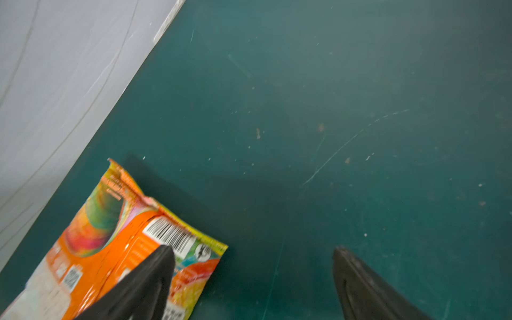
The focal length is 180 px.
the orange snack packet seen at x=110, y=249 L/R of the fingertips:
left
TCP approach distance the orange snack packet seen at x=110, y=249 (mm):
21
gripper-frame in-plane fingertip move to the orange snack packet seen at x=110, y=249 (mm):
left by 99, down by 22
